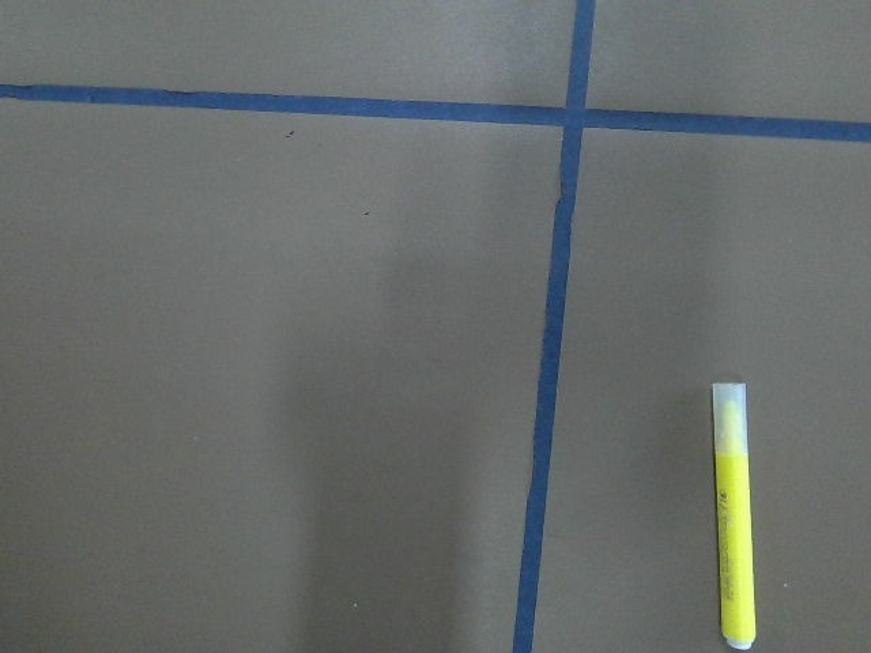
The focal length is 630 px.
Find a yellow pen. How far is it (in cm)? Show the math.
Pixel: (730, 395)
Edge pixels: (718, 517), (751, 516)
Size in the image = sqrt((751 - 718)**2 + (517 - 516)**2) = 33 px
Real size ~ 1.6 cm
Depth = focal length * real size / size in the image = 630 * 1.6 / 33 = 30.5 cm
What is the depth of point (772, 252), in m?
0.326
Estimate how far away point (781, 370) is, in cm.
32.4
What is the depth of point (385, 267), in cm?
35.3
